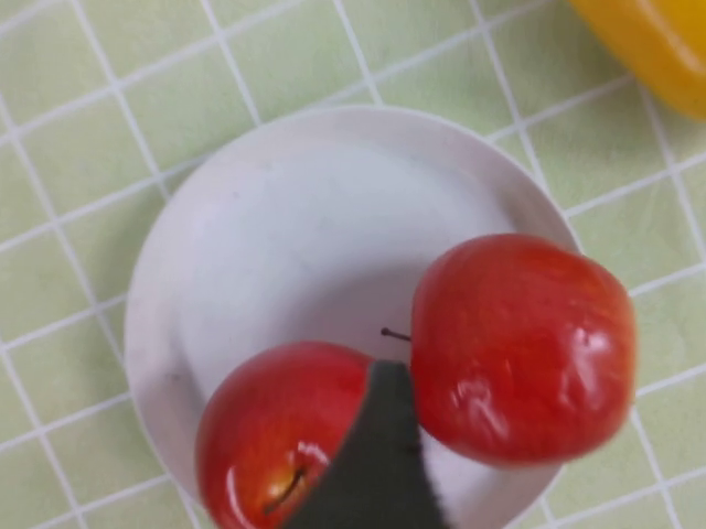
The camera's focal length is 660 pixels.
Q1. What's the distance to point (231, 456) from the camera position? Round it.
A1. Approx. 0.04m.

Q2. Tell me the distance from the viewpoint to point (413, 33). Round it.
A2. Approx. 0.26m.

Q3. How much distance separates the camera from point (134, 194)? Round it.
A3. Approx. 0.28m.

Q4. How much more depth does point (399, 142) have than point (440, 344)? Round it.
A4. Approx. 0.07m.

